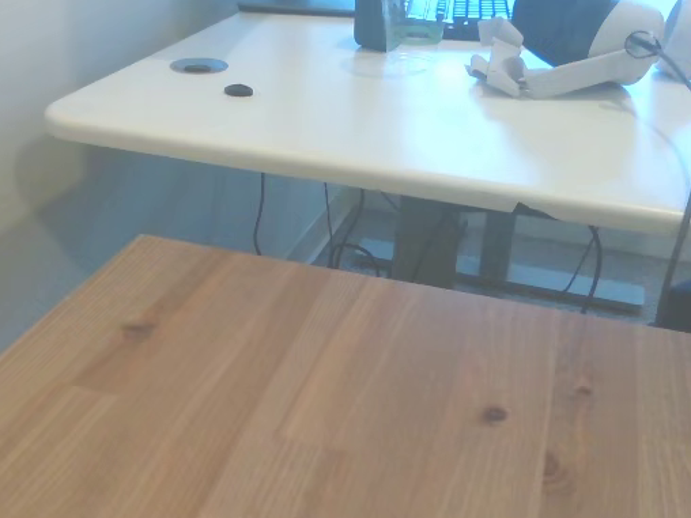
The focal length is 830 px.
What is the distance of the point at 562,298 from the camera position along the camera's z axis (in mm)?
2074

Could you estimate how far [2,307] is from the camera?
1000 millimetres

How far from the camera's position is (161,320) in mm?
541

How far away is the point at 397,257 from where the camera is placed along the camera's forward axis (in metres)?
0.97

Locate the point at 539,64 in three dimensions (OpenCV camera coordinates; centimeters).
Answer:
(25.8, -26.0, 111.5)

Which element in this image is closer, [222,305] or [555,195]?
[222,305]

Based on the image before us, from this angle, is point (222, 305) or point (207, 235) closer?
point (222, 305)

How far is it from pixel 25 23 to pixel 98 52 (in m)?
0.15

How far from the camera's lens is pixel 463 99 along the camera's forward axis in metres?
0.96

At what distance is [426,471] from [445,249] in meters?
0.53

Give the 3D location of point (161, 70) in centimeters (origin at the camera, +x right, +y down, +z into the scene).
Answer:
(-22.6, -23.3, 102.2)

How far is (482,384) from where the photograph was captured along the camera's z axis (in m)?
0.49

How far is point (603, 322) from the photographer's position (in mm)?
559

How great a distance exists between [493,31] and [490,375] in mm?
722

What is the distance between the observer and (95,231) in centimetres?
116.0

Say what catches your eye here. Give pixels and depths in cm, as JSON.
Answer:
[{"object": "white desk", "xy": [312, 112], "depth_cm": 90.4}]

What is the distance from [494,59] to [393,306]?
56.1cm

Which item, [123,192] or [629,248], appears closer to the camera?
[123,192]
